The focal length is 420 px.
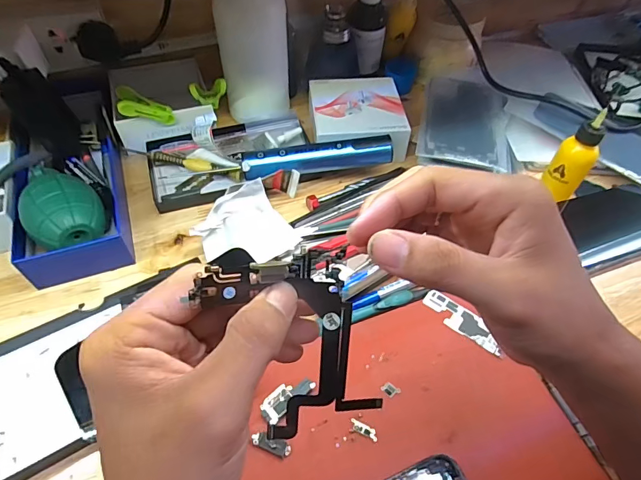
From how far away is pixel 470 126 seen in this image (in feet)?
1.493

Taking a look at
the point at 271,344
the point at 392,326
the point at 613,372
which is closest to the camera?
the point at 271,344

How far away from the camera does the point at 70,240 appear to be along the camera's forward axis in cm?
35.2

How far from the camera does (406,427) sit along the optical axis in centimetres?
30.6

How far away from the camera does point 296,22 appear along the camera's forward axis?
496 mm

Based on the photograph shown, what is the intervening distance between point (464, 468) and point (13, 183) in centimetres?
44.1

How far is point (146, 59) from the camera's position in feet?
1.435

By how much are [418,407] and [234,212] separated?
0.223 meters

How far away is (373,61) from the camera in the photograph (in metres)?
0.539

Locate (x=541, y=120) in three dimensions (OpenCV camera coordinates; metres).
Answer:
(0.250, -0.135, 0.467)

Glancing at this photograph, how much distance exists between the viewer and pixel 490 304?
175mm

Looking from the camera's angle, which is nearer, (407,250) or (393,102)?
(407,250)

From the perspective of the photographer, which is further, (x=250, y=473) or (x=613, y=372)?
(x=250, y=473)

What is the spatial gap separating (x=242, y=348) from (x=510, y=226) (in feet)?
0.415

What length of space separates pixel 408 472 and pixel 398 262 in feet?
0.576

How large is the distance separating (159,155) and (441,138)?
297mm

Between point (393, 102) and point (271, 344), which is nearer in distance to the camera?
point (271, 344)

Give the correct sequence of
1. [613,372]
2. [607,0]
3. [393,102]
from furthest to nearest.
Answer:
[607,0] → [393,102] → [613,372]

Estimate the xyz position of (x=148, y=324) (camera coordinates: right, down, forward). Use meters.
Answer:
(-0.068, 0.033, 0.171)

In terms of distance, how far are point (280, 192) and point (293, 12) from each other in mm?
221

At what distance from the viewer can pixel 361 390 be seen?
12.49 inches

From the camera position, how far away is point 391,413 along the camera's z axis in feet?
1.017

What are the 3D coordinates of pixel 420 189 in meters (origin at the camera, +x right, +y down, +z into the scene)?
(0.047, -0.024, 0.196)
